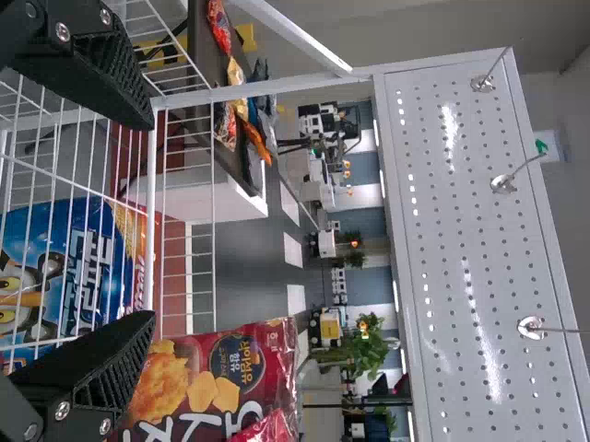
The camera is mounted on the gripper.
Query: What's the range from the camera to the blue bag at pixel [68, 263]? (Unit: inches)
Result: 18.1 in from the camera.
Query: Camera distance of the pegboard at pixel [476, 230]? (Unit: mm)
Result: Approximately 450 mm.
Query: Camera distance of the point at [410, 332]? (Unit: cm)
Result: 43.7 cm.
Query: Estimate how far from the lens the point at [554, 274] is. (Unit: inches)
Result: Depth: 16.8 in.
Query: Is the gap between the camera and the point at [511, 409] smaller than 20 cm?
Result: no
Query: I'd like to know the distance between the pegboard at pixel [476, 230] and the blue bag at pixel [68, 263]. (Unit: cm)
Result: Roughly 51.5 cm.
